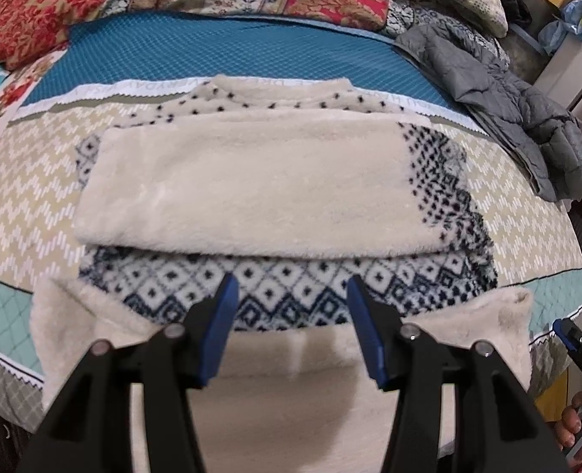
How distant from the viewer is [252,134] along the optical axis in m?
0.234

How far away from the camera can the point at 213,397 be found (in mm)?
139

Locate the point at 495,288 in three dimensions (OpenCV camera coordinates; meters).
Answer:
(0.217, 0.059, 0.215)

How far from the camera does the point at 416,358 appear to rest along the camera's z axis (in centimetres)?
6.6

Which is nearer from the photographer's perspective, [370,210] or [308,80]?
[370,210]

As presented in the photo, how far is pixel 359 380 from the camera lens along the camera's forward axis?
15.3cm

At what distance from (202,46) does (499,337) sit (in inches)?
23.70

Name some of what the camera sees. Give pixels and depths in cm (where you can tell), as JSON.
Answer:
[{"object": "sweater", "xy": [254, 180], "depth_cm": 21.2}, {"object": "cream hem panel", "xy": [288, 396], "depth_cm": 14.4}, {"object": "bed", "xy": [11, 188]}, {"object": "grey jacket", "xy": [514, 106]}]

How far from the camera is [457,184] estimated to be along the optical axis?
252 mm

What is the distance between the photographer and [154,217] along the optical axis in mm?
180

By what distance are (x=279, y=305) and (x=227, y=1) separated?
608 mm

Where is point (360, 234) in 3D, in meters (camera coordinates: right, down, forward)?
(0.055, -0.001, 0.205)

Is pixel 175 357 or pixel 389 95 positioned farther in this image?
pixel 389 95

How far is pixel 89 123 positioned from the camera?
0.256 meters

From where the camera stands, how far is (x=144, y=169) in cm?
20.4

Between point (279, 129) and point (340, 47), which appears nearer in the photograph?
point (279, 129)

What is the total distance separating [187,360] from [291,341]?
91 millimetres

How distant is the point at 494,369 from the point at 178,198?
0.219m
